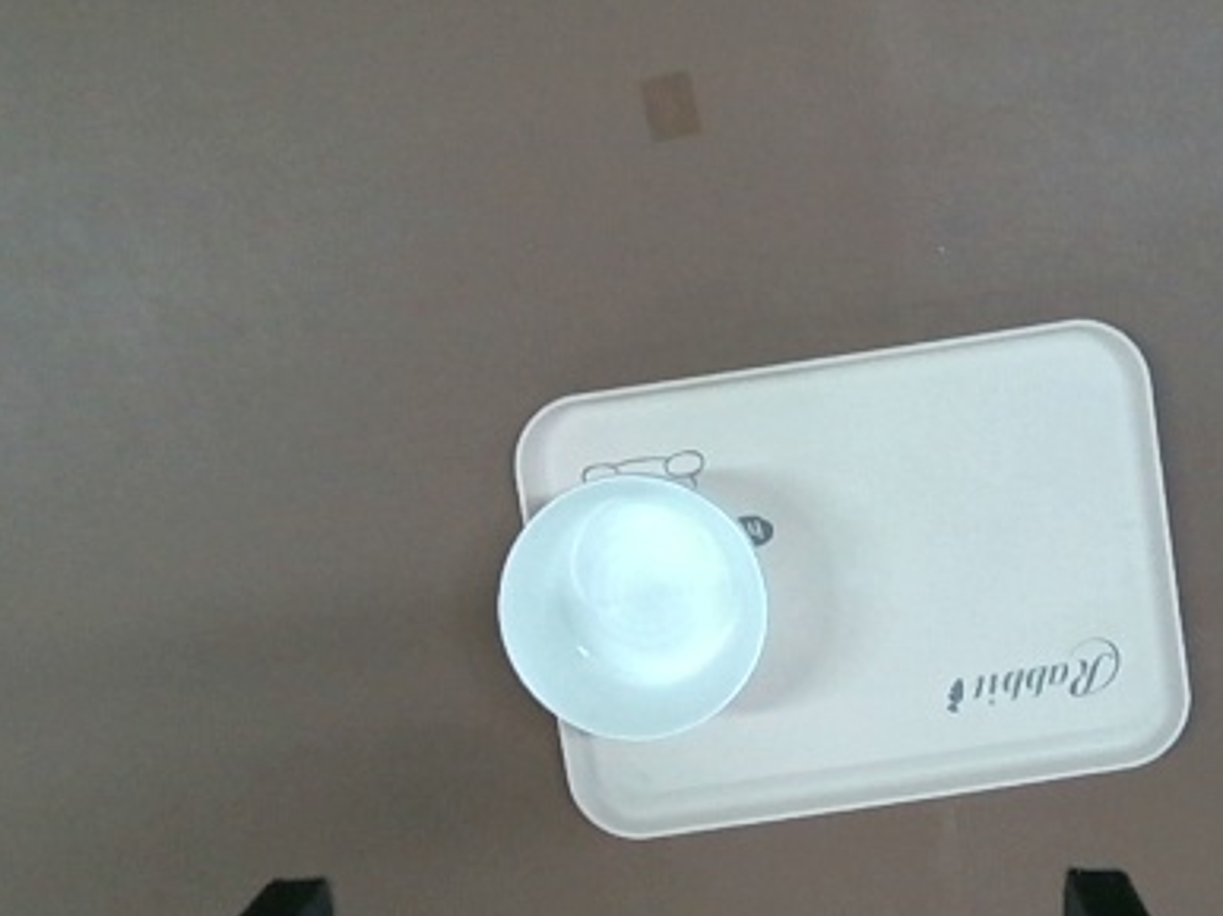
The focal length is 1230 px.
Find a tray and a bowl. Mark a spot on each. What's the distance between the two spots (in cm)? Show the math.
Tray: pixel (964, 549), depth ~ 59.7 cm
Bowl: pixel (632, 613), depth ~ 58.5 cm
Offset in the image plane ~ 16.2 cm
Depth offset = 59.7 - 58.5 = 1.2 cm
Straight-line distance = sqrt(offset in the image plane**2 + depth offset**2) = sqrt(16.2**2 + 1.2**2) = 16.2 cm
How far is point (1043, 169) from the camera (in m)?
0.58
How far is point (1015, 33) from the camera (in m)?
0.58
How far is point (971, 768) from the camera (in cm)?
60.5
